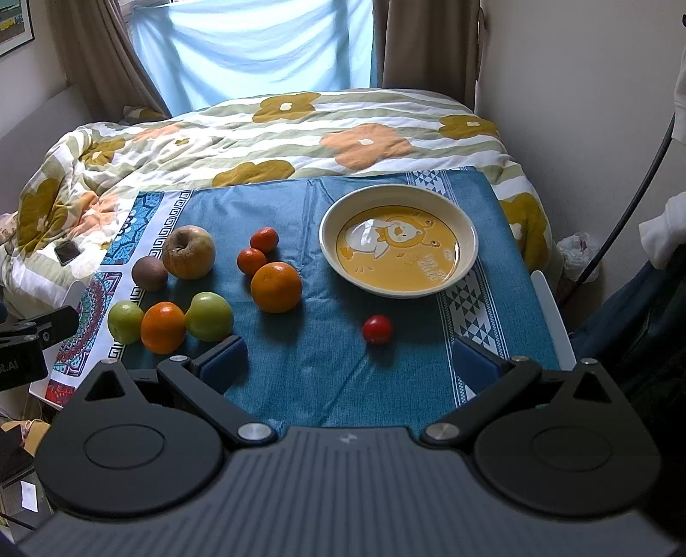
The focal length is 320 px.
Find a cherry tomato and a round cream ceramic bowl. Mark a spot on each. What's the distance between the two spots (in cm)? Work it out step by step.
Cherry tomato: at (377, 329), depth ~ 32.0 cm
Round cream ceramic bowl: at (386, 194), depth ~ 46.6 cm
Difference in the image plane ~ 17.3 cm
Depth difference = 46.6 - 32.0 = 14.6 cm
Straight-line distance = sqrt(difference in the image plane**2 + depth difference**2) = sqrt(17.3**2 + 14.6**2) = 22.6 cm
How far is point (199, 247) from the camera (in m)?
0.37
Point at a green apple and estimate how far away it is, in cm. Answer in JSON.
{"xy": [210, 314], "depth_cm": 31.9}
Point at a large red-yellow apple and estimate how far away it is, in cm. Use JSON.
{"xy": [189, 246], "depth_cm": 36.5}
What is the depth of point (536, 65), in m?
0.83
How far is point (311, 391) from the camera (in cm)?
29.9
